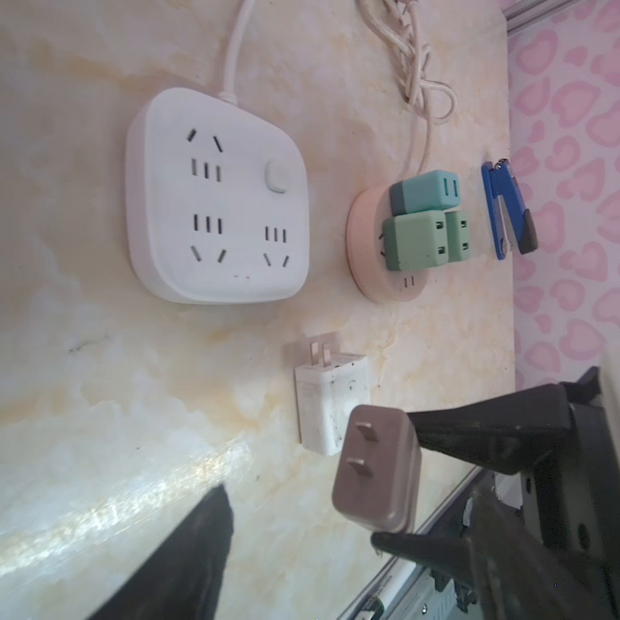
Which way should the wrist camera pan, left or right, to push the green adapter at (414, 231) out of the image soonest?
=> left
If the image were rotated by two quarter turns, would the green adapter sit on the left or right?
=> left
